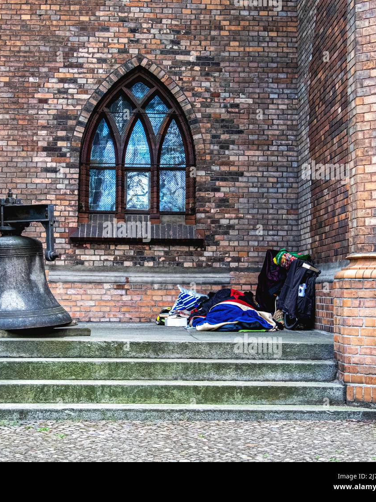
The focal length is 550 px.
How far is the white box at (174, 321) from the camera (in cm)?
757.6
